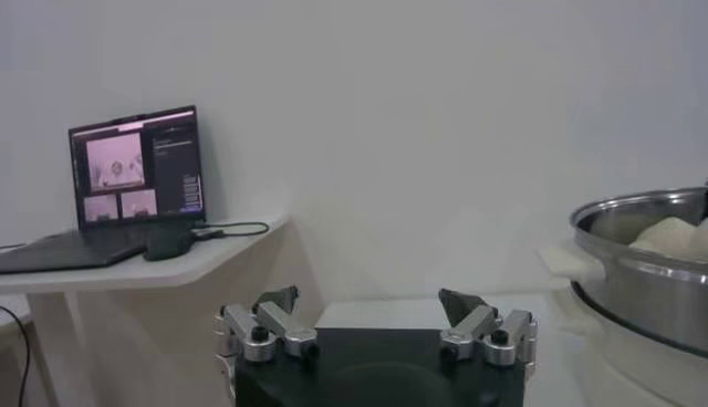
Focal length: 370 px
Input: is the laptop screen seen at (136, 166) nearer to camera compared to pixel (34, 251)
Output: No
Input: Next, the distance between the side table seen at (144, 269) and pixel (690, 185). I need it in metres. Reply in plain English.
Output: Straight line: 0.889 m.
Input: Tell me if pixel (690, 185) is farther away than the side table seen at (144, 269).
Output: Yes
Input: In terms of depth, which comes first from the camera: pixel (623, 105) or pixel (13, 227)? Reply in plain English.
Output: It looks like pixel (623, 105) is nearer.
